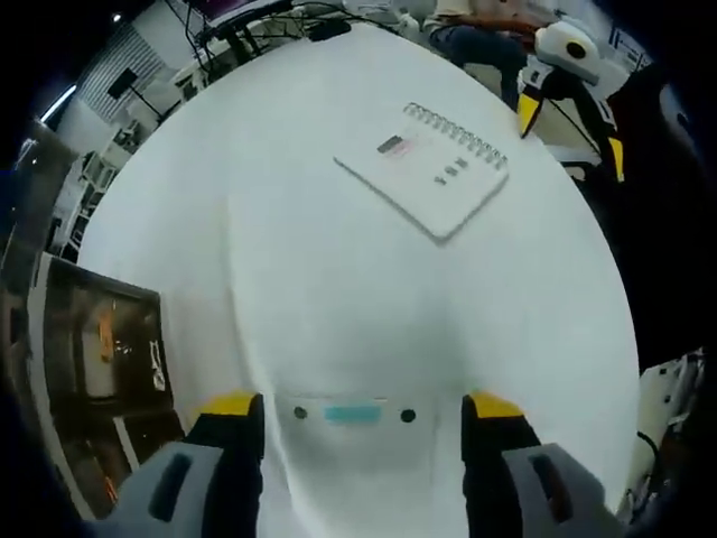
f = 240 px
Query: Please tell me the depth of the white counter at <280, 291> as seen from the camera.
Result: 155 mm.
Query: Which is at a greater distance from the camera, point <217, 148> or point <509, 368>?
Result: Point <217, 148>.
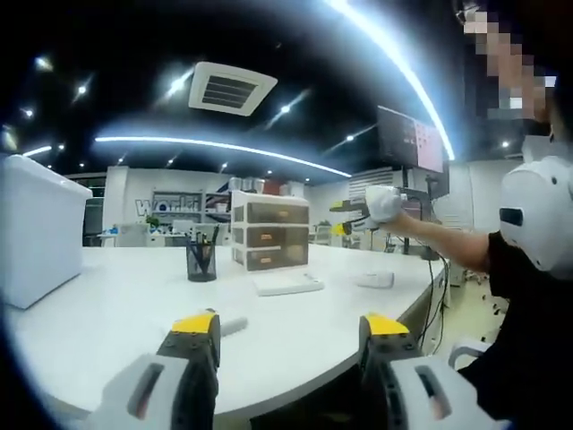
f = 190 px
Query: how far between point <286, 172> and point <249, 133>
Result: 2508 mm.
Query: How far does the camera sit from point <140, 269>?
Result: 449 mm.
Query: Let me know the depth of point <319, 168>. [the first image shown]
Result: 174 mm.
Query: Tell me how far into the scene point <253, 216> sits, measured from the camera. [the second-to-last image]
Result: 175 mm.
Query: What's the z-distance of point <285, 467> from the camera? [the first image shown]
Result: 117 mm.
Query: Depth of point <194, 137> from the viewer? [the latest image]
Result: 3225 mm.
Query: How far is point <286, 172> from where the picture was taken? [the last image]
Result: 5825 mm.
